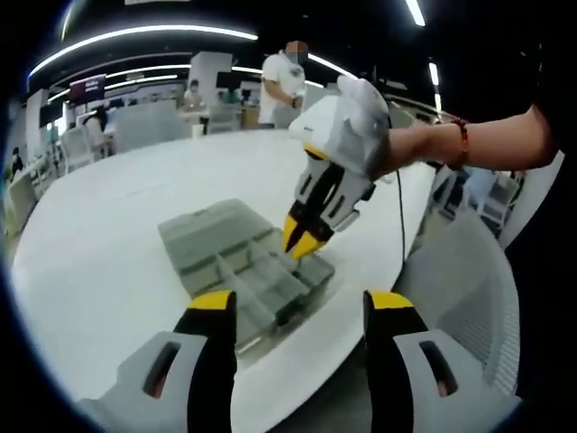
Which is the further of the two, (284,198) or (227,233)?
(284,198)

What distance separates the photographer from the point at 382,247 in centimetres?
35.2

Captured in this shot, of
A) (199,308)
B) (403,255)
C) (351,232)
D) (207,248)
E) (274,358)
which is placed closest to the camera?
(199,308)

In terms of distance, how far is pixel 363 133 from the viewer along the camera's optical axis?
13.0cm

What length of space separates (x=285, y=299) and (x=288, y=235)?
77mm

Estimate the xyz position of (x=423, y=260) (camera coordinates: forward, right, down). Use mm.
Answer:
(276, 224, 90)

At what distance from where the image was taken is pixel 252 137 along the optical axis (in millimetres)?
1038

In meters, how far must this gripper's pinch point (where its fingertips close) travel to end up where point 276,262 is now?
0.104

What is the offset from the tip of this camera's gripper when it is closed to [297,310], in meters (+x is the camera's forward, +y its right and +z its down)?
(0.076, 0.003, 0.067)

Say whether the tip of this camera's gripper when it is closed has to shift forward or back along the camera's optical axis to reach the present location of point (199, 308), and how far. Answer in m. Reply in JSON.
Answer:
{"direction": "back", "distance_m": 0.048}

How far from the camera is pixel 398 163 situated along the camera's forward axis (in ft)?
0.595

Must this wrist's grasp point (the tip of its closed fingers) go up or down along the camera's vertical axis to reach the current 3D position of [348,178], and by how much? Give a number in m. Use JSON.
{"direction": "up", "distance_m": 0.082}

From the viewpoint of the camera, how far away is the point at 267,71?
4.138ft

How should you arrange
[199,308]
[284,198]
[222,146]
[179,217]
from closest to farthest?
[199,308]
[179,217]
[284,198]
[222,146]

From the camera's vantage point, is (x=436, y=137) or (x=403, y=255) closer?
(x=436, y=137)

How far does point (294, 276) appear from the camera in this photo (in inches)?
8.71

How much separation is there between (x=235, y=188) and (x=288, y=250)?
11.77 inches

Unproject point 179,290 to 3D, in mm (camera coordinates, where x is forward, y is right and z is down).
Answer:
(210, -161, 112)

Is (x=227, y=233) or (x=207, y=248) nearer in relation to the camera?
(x=207, y=248)

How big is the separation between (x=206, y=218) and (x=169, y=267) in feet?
0.366

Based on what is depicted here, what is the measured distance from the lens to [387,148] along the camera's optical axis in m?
0.172

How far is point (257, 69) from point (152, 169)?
4.888m

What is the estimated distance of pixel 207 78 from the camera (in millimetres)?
3697

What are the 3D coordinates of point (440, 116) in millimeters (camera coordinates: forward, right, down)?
(3601, 3868, -2484)

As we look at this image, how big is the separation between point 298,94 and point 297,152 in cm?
89.2

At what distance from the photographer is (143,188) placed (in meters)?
0.409

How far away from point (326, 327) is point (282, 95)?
1.536 meters
